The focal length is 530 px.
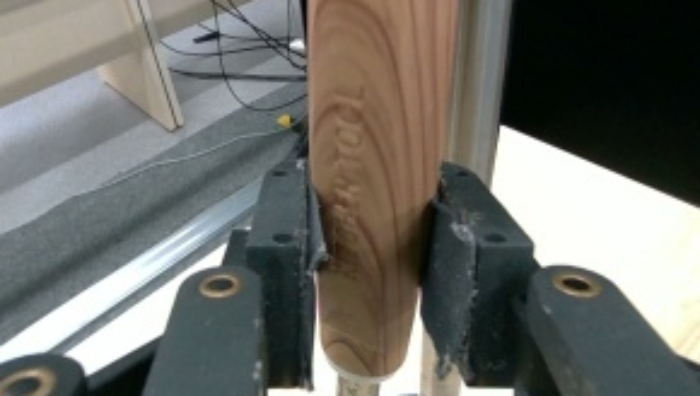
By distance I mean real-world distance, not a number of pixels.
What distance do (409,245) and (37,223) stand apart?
174.5 centimetres

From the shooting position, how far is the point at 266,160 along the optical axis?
1.756m

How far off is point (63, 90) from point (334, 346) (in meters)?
2.392

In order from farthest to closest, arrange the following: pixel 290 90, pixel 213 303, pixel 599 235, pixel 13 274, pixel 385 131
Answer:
1. pixel 290 90
2. pixel 13 274
3. pixel 599 235
4. pixel 385 131
5. pixel 213 303

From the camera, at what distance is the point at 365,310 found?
0.109 metres

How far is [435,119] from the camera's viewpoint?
0.093 meters

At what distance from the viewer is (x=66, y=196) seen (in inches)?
64.69

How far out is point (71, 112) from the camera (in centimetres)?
200.6

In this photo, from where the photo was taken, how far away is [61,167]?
69.18 inches

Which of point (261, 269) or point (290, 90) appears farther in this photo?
point (290, 90)

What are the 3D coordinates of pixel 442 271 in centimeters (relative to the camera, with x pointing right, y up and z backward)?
(1.6, -1.3, -9.4)

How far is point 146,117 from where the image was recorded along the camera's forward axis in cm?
196.8

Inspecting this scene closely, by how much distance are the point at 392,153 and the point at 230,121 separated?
6.256ft

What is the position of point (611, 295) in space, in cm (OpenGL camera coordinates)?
(3.5, -1.3, -7.4)

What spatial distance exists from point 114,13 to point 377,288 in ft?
5.517

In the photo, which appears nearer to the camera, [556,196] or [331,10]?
[331,10]

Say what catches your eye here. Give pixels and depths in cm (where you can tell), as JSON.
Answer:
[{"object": "handle", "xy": [380, 117], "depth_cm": 8.9}, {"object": "steel pole", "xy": [481, 20]}]

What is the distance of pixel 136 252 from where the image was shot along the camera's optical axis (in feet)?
4.787
